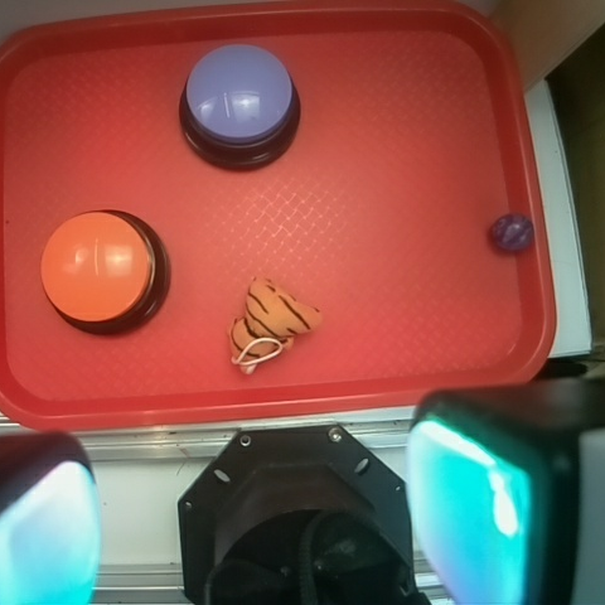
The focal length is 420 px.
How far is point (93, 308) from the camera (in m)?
0.285
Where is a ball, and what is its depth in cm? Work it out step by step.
Location: (511, 232)
Endpoints: (489, 233), (533, 233)
Apparent size = 533 - 489 = 44 px
Actual size ≈ 3.3 cm
Distance = focal length * actual size / apparent size = 420 * 3.3 / 44 = 31.5 cm
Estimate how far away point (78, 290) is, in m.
0.284
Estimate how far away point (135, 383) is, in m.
0.323
